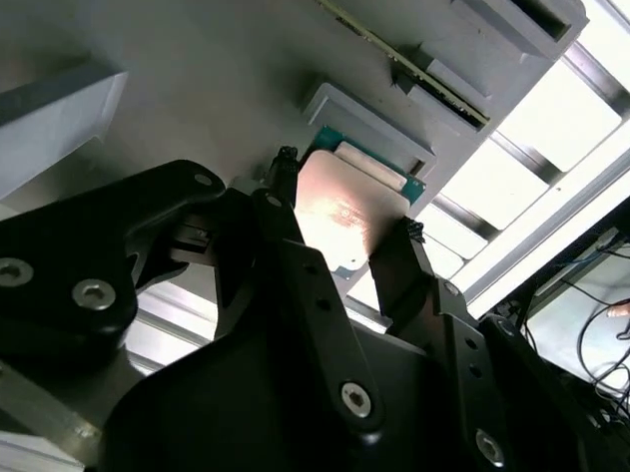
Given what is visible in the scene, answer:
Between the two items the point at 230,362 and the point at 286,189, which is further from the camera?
the point at 286,189

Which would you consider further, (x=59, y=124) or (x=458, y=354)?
(x=59, y=124)

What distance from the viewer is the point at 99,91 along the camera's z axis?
148 mm

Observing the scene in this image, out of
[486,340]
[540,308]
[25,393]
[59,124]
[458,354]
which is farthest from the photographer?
[540,308]

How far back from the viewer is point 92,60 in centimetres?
15.5

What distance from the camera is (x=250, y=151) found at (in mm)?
175

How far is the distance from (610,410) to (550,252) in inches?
70.01

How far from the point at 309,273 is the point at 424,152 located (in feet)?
0.33

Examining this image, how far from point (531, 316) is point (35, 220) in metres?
1.36

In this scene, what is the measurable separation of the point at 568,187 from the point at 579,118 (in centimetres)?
3.4

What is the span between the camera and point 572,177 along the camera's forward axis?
18.9cm

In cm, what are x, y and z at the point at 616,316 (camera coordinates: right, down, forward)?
(92.4, 24.8, 120.6)

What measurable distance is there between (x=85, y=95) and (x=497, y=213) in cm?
18.9

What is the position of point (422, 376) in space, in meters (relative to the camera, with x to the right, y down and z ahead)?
(0.023, 0.030, 0.084)

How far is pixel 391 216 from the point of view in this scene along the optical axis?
146 millimetres

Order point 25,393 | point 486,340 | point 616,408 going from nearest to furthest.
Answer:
point 25,393, point 486,340, point 616,408

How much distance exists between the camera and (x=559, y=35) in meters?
0.13

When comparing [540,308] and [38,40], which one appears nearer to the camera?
[38,40]

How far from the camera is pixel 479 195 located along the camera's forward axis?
0.639 ft

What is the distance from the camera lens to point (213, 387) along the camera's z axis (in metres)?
0.06

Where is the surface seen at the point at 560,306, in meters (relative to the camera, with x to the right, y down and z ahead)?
(0.736, 0.212, 1.181)

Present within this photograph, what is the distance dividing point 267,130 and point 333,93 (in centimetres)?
3.5

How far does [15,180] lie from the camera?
0.12 metres
